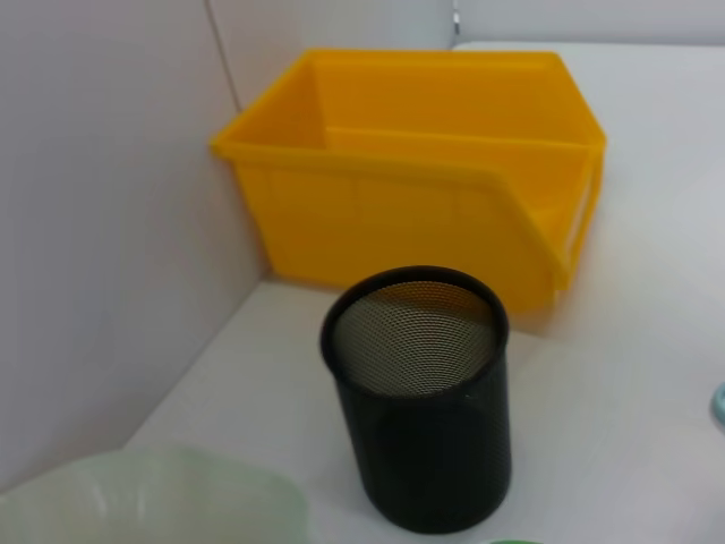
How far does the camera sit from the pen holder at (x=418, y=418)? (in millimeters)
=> around 280 millimeters
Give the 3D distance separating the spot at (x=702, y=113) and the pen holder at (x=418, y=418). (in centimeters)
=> around 45.1 centimeters
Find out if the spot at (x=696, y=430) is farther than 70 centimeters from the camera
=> no
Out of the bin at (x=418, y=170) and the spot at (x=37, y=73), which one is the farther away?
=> the bin at (x=418, y=170)
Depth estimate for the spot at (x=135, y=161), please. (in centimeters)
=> around 38.2 centimeters
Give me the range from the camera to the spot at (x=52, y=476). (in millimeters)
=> around 330 millimeters
